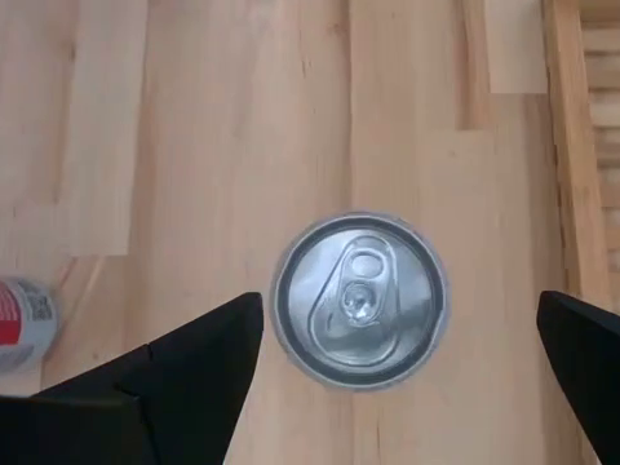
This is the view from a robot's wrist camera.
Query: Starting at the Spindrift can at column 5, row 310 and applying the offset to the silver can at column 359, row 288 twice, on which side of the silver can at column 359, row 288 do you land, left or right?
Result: right
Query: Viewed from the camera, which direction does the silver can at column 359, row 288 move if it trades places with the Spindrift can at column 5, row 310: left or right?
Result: left
